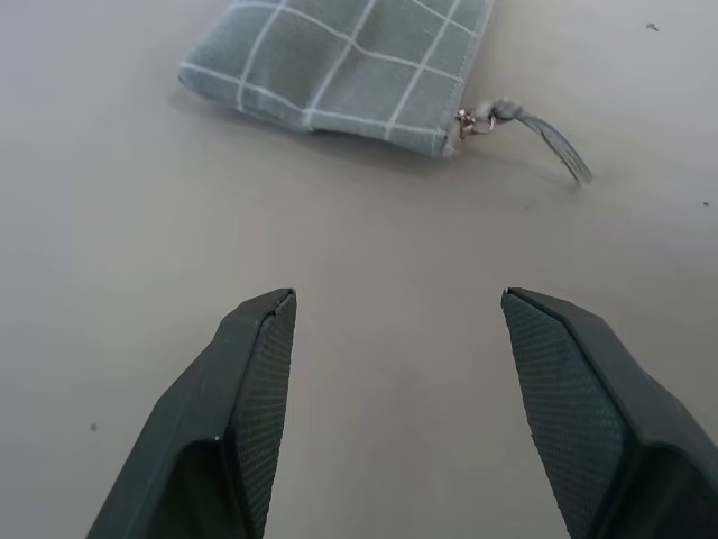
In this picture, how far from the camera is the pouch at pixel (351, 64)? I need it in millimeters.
approx. 183 mm

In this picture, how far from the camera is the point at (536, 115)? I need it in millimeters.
approx. 186 mm

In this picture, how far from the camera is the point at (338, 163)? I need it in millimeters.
approx. 167 mm

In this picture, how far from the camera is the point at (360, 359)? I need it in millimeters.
approx. 109 mm

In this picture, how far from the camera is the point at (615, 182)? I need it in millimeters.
approx. 166 mm

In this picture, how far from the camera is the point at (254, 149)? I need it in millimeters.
approx. 168 mm

